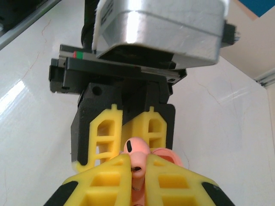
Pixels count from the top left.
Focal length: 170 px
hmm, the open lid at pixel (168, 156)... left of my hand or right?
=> right
